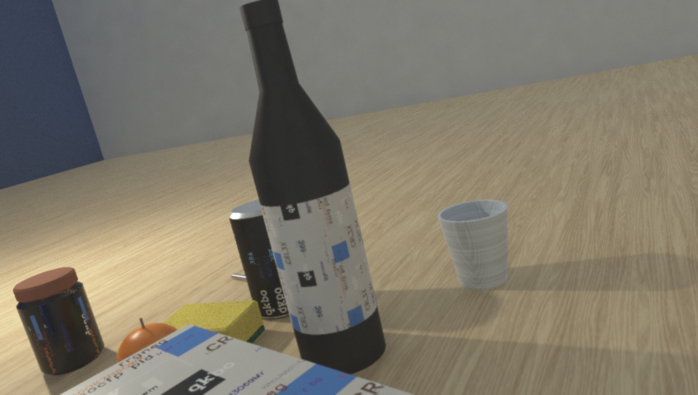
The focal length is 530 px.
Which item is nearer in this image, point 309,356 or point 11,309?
point 309,356

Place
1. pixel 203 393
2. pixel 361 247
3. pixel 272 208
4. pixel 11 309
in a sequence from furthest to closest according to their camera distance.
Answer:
1. pixel 11 309
2. pixel 361 247
3. pixel 272 208
4. pixel 203 393

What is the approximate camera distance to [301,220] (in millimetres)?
404

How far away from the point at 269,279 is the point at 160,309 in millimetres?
206

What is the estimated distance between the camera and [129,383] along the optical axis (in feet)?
1.262

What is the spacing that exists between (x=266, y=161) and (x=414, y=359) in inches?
7.94

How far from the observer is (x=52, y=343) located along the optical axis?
0.539m

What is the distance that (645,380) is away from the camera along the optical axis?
1.149 ft

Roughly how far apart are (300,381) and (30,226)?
1583 mm

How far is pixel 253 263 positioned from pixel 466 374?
253 mm

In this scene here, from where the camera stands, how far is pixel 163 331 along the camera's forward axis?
1.556 ft

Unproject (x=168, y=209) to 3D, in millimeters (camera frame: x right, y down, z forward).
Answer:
(-470, 31, 1376)

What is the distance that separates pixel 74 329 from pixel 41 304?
1.66 inches

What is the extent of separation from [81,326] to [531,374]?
0.447m

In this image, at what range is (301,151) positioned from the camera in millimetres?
394

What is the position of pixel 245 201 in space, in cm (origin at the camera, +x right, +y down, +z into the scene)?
(-24.5, 0.9, 125.5)

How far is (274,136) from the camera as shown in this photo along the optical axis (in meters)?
0.398

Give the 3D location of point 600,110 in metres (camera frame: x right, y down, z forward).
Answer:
(0.664, -0.229, 1.396)

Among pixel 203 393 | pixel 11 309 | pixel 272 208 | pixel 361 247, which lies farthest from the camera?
pixel 11 309

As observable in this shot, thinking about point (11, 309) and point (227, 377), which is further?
point (11, 309)

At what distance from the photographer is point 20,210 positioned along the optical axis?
6.843ft

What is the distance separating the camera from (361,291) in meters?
0.432
